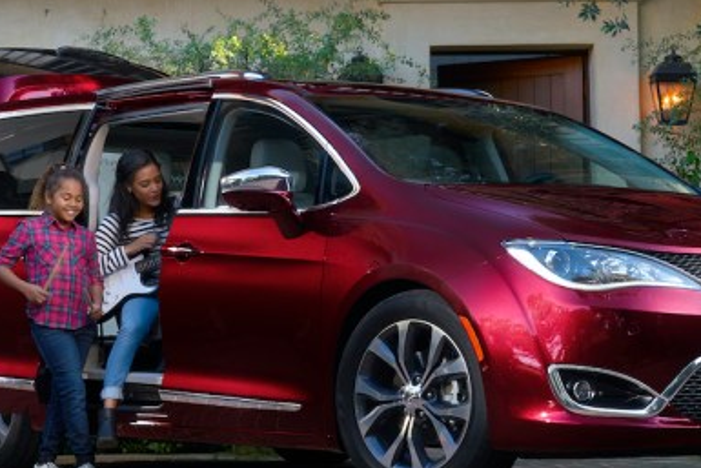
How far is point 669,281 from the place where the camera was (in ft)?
24.8

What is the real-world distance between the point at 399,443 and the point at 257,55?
7.32 meters

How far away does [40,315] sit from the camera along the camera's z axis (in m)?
9.23

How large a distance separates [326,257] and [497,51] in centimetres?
861

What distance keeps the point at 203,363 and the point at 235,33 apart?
287 inches

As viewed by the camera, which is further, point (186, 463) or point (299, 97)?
point (186, 463)

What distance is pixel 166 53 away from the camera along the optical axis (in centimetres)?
1570

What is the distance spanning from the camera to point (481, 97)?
9605 millimetres

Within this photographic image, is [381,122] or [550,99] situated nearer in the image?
[381,122]

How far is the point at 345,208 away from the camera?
328 inches

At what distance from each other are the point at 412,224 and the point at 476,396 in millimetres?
768

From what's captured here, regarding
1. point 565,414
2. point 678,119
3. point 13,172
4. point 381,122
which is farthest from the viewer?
point 678,119

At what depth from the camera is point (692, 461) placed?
11328 millimetres

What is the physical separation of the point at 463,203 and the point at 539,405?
929mm

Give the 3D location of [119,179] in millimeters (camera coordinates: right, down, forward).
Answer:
(-1130, -267, 9802)

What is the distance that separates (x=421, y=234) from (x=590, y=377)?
35.8 inches

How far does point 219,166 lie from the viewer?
910cm

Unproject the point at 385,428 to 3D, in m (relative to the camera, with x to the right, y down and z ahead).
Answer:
(0.14, 0.79, 8.15)

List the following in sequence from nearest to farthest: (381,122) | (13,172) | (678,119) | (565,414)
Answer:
1. (565,414)
2. (381,122)
3. (13,172)
4. (678,119)

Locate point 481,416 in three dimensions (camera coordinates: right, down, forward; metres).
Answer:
(0.50, 0.69, 7.64)

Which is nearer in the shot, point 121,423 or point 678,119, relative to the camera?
point 121,423

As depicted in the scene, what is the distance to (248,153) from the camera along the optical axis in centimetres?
908

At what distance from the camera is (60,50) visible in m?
12.1
